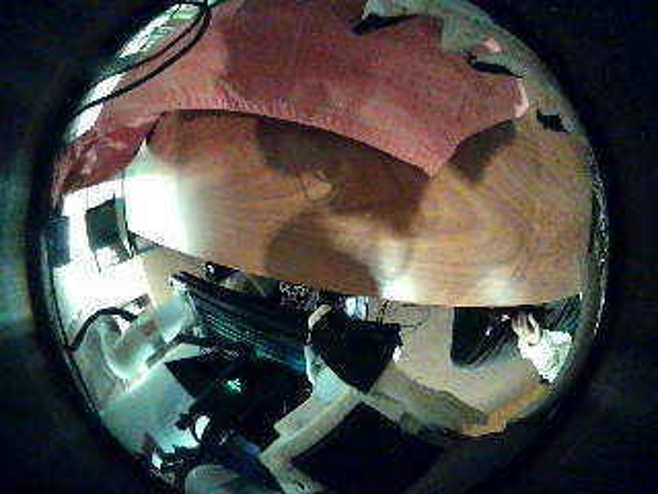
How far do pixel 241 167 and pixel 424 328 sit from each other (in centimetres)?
125.3

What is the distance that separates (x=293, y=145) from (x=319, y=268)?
9.1cm

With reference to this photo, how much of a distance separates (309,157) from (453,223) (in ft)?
0.334

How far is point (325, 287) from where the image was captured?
11.7 centimetres

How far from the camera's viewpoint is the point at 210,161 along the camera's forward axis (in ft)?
0.398

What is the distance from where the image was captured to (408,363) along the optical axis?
3.218 ft

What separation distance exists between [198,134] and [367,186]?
0.623 feet

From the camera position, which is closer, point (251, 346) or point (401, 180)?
point (401, 180)

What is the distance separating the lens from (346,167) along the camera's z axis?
0.090 metres

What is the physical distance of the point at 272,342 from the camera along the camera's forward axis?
252 mm

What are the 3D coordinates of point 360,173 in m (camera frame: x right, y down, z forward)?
(0.023, -0.042, 0.088)

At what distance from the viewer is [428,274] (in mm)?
91

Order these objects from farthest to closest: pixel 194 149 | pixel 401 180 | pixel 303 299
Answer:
pixel 303 299 > pixel 194 149 > pixel 401 180

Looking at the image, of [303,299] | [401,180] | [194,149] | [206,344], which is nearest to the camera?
[401,180]

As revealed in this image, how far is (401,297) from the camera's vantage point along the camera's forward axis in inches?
3.96

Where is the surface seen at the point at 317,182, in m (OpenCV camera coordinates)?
(-0.004, -0.040, 0.098)

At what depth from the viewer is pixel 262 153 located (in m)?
0.104

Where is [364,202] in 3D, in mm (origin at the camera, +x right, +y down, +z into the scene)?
(26, -25, 92)

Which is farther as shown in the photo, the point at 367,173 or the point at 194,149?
the point at 194,149

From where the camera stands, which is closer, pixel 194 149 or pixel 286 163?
pixel 286 163

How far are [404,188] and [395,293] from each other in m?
0.071

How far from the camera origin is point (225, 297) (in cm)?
28.0

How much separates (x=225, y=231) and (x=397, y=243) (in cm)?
15.0
